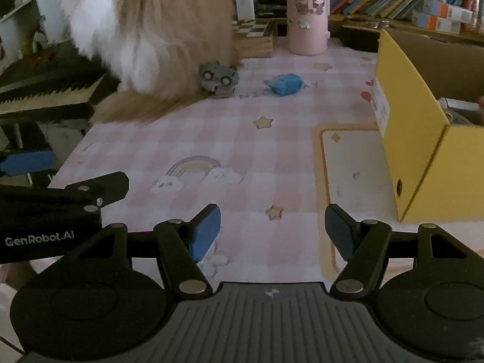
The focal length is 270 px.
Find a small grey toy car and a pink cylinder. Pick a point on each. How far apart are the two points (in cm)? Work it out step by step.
Small grey toy car: at (218, 78), depth ≈ 38.4 cm
Pink cylinder: at (307, 15), depth ≈ 46.3 cm
Difference in the image plane ≈ 20.8 cm
Depth difference = 46.3 − 38.4 = 7.9 cm
Total distance = √(difference in the image plane² + depth difference²) = √(20.8² + 7.9²) = 22.2 cm
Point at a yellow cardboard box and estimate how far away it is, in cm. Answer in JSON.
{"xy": [477, 173], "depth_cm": 16.8}
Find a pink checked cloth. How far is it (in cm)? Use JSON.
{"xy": [245, 130], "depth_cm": 34.4}
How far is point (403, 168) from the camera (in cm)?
22.7
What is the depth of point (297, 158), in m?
0.300
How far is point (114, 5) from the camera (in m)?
0.299
